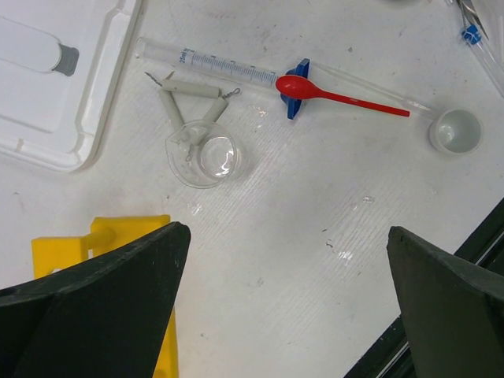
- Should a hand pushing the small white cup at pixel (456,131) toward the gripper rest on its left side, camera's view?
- no
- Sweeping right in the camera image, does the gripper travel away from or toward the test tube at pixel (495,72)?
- toward
